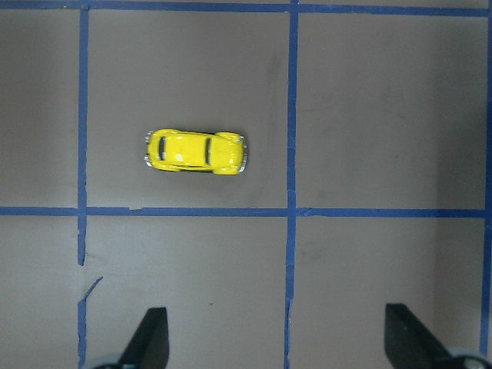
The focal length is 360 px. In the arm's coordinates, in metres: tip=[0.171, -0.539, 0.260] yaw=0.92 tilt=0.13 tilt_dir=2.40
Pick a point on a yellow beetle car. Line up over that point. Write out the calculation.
Yellow beetle car: at (174, 150)
Where the gripper would land: (256, 241)
Error right in the picture ≈ -0.091 m
Error up in the picture ≈ 0.106 m
Picture right, in the arm's axes = (cos(yaw), sin(yaw)) = (cos(0.92), sin(0.92)) = (0.606, 0.796)
Picture up, in the arm's axes = (-sin(yaw), cos(yaw)) = (-0.796, 0.606)
Move = error right · picture right + error up · picture up = -0.091 · (0.606, 0.796) + 0.106 · (-0.796, 0.606) = (-0.140, -0.008) m
New position = tip + move = (0.171, -0.539) + (-0.140, -0.008) = (0.031, -0.547) m
Length of the move = √((-0.140)² + (-0.008)²) = 0.140 m
Lined up before moving (within 0.02 m)? 0.140 ≥ 0.02, so no
